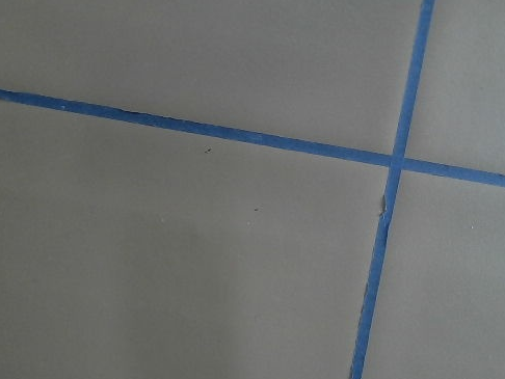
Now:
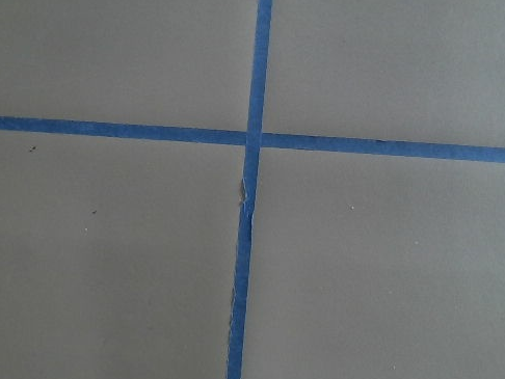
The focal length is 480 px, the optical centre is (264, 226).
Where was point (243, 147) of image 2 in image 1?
[387, 168]
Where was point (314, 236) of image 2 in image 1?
[438, 247]
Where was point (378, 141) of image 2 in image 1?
[500, 175]
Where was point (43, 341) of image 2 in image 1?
[203, 311]
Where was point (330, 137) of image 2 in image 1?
[461, 167]
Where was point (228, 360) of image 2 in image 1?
[356, 341]
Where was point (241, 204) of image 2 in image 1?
[381, 215]
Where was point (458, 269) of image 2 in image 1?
out of view
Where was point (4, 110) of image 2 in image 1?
[186, 115]
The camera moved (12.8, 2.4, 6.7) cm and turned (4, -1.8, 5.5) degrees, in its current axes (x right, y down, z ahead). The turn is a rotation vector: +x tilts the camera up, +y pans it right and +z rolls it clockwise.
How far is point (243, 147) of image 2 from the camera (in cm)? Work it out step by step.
Same point in image 1: (387, 168)
Lens distortion: small
Without the rotation = (387, 168) rotated by (-4, 1.8, -5.5) degrees = (398, 189)
Parallax in x = 398 - 243 = 155 px
Pixels from centre = 398 - 264 = 134 px
Depth = (focal length × move right - pixels from centre × move ahead) / parallax = (480 × 12.8 - 134 × 6.7) / 155 = (6144 - 897.8) / 155 = 5246.2 / 155 = 33.8 cm
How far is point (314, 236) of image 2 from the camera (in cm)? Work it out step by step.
Same point in image 1: (438, 247)
Lens distortion: small
Without the rotation = (438, 247) rotated by (-4, 1.8, -5.5) degrees = (459, 263)
Parallax in x = 459 - 314 = 145 px
Pixels from centre = 459 - 264 = 195 px
Depth = (focal length × move right - pixels from centre × move ahead) / parallax = (480 × 12.8 - 195 × 6.7) / 145 = (6144 - 1306.5) / 145 = 4837.5 / 145 = 33.4 cm
